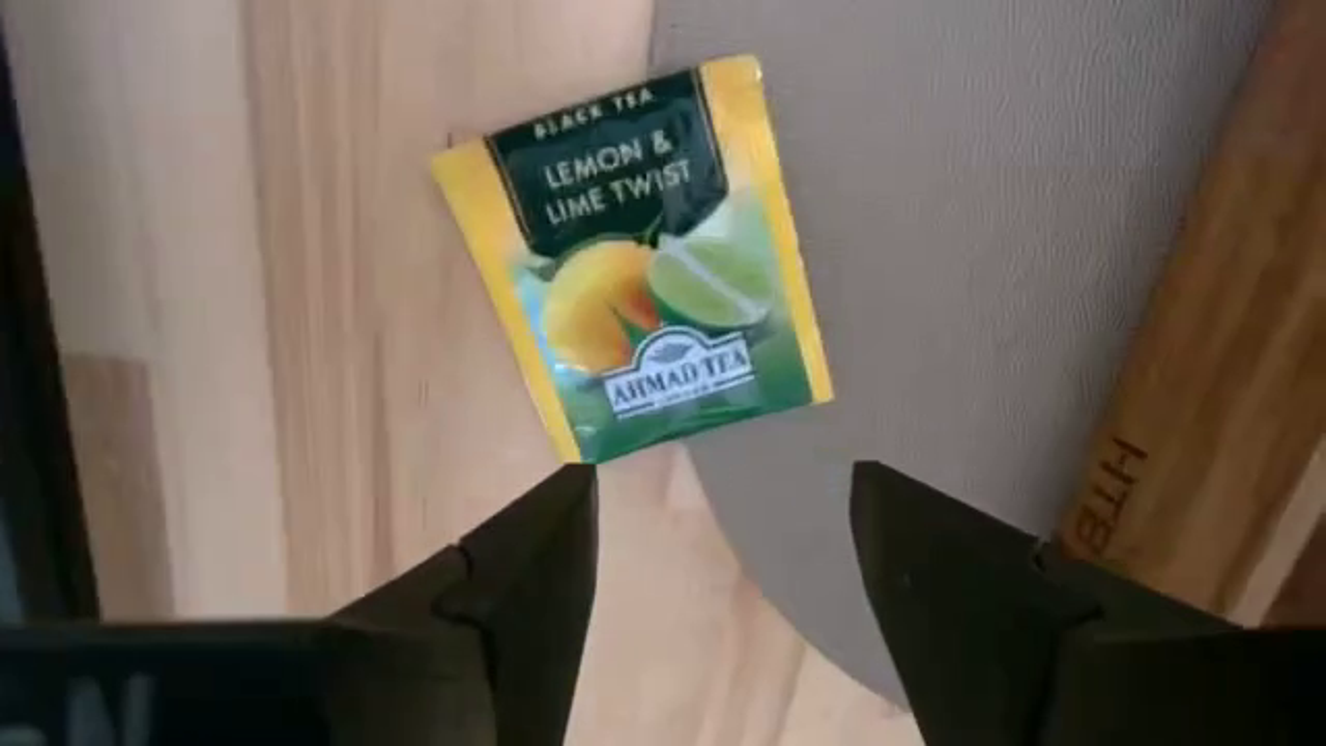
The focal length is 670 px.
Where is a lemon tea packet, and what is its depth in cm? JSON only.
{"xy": [618, 197], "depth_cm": 13.1}
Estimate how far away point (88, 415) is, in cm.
13.9
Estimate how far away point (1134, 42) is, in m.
0.137
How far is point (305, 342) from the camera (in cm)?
13.9
